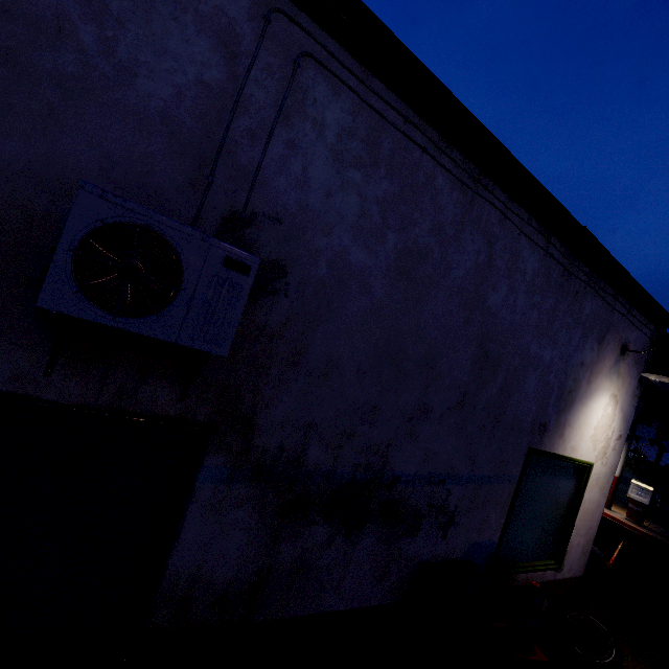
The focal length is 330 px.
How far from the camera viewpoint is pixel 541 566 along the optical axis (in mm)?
4531

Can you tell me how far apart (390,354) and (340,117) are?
69.1 inches

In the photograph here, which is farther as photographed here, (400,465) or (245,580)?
(400,465)

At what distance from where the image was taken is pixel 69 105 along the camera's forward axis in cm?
160

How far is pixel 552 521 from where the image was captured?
15.1ft

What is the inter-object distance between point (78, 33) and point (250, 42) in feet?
2.77

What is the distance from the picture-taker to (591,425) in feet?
15.2

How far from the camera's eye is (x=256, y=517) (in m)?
2.38

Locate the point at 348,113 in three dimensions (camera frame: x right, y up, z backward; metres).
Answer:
(0.10, 1.51, -2.28)

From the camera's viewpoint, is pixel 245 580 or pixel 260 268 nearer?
pixel 260 268

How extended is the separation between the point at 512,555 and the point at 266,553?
137 inches

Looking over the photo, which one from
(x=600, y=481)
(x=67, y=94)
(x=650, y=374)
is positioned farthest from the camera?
(x=600, y=481)

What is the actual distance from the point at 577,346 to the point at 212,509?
4.40 m

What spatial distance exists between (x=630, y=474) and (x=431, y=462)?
39592mm

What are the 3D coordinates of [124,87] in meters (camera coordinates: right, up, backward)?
(-1.06, 1.25, -1.69)

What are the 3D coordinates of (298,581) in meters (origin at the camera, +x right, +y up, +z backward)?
(-0.28, -1.95, -2.63)

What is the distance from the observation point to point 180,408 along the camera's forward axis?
2.03 meters

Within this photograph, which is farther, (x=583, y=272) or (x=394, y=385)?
(x=583, y=272)

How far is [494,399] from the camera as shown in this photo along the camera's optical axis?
138 inches

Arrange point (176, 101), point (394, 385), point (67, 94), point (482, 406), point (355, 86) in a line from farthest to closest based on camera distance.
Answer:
point (482, 406) → point (394, 385) → point (355, 86) → point (176, 101) → point (67, 94)

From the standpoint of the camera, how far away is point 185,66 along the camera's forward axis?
180 centimetres

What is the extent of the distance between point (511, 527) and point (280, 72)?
5.13 m

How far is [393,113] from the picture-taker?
245cm
